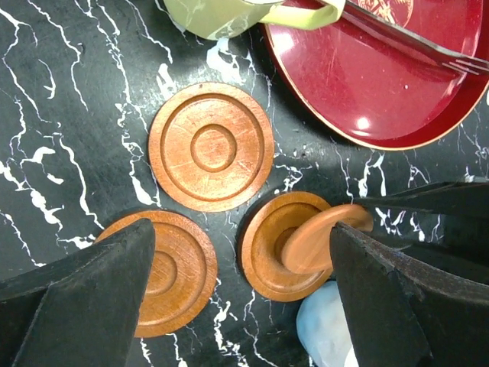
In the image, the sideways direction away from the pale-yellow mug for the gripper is right.
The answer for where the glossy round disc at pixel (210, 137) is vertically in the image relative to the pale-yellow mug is down.
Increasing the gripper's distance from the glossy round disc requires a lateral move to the right.
